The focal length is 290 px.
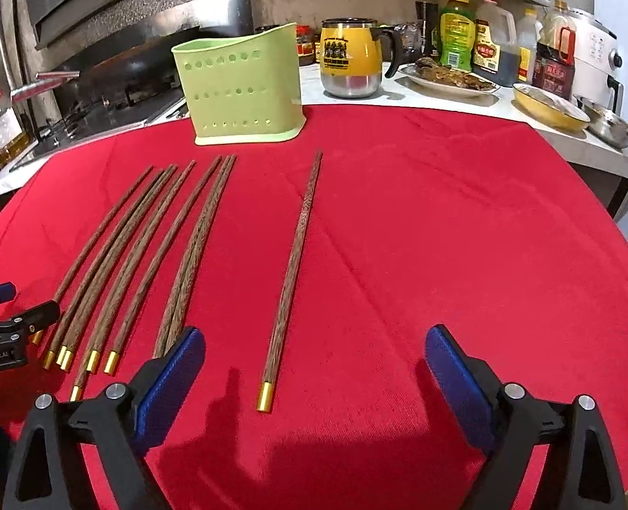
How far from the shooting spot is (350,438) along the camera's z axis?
119 mm

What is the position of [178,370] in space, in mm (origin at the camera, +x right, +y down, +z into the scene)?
(-48, 41, 90)

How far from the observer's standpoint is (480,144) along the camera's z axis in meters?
0.298

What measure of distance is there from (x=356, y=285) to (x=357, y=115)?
0.277 metres

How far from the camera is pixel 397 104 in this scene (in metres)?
0.404

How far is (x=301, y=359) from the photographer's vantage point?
5.92 inches

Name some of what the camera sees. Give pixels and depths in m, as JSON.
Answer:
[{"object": "lone chopstick", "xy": [292, 274], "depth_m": 0.185}, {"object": "yellow mug", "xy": [352, 57], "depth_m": 0.366}]

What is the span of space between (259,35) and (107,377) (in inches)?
12.56

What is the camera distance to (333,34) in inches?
13.83

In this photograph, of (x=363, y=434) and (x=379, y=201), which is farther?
(x=379, y=201)

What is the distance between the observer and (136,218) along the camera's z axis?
24.0cm

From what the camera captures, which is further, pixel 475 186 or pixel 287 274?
pixel 475 186

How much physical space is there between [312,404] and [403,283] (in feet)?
0.303

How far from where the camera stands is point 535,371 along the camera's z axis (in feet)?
0.411

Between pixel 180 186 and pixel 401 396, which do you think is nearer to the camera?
pixel 401 396

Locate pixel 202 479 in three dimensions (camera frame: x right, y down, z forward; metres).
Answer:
(-0.055, 0.111, 0.105)

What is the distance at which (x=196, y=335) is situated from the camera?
0.363 feet

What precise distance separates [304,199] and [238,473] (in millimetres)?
201
